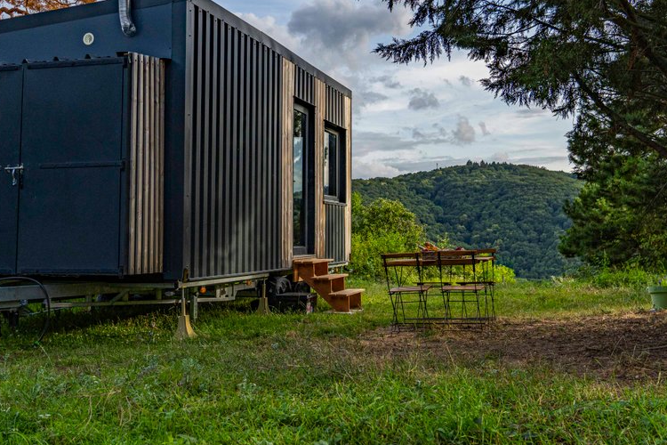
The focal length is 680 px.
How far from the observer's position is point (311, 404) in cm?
325

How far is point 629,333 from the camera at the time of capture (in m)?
6.30

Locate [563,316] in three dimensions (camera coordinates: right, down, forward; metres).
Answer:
(2.68, 1.09, 7.96)

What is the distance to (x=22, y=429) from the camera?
123 inches

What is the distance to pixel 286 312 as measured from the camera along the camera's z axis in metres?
8.53

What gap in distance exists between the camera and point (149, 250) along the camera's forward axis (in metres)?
6.16

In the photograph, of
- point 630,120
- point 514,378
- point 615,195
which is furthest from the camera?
point 615,195

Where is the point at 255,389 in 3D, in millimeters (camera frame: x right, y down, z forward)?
(-403, 862, 3618)

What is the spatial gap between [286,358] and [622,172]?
37.5 feet

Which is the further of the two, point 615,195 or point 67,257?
point 615,195

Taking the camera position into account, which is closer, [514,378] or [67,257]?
[514,378]

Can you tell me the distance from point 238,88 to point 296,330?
8.68 ft

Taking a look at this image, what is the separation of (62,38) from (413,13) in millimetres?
3649

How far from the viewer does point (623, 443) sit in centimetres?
258

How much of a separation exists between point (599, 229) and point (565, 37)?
10765 mm

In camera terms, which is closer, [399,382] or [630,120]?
[399,382]

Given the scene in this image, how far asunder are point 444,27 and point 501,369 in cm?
268

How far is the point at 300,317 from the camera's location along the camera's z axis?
8016 millimetres

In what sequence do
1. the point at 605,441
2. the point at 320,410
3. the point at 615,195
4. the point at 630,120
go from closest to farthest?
the point at 605,441 → the point at 320,410 → the point at 630,120 → the point at 615,195

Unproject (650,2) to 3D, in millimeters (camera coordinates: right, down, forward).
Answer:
(2065, -1431, 4271)

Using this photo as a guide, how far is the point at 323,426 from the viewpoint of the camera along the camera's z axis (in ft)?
9.61

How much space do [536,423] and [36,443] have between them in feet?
6.74

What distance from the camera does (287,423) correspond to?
119 inches
